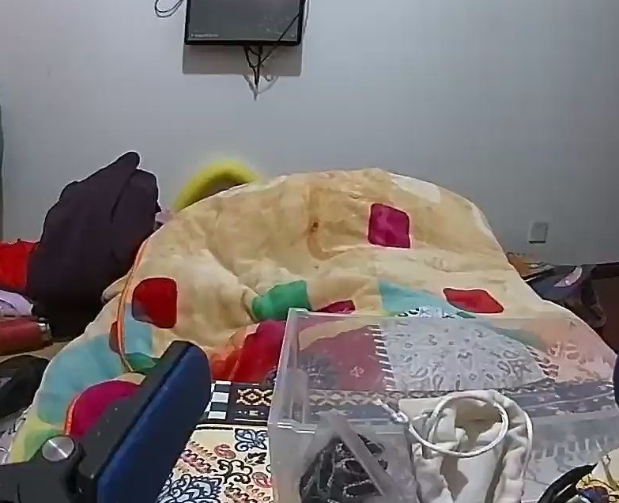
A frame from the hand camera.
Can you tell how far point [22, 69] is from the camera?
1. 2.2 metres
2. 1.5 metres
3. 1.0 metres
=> 2
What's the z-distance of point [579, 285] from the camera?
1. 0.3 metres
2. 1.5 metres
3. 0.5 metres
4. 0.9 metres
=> 2
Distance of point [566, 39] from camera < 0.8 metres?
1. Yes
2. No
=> 2
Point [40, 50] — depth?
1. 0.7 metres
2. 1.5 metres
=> 2
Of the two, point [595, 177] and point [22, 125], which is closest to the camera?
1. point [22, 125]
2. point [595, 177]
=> 1
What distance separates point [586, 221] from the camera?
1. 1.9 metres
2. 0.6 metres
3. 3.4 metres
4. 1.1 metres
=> 1
